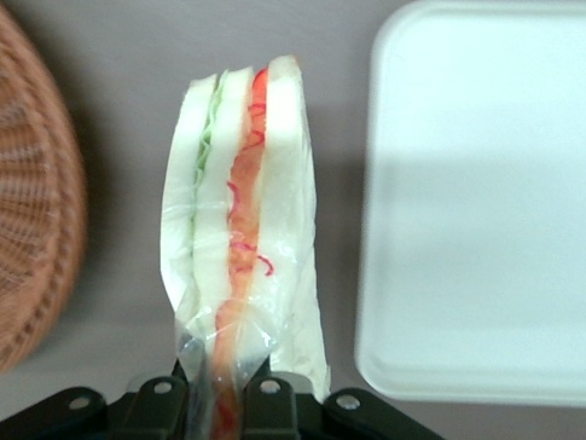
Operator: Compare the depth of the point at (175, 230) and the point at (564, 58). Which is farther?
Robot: The point at (564, 58)
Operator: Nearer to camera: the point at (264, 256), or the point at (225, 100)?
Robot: The point at (264, 256)
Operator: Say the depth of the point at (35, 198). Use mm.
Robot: 299 mm
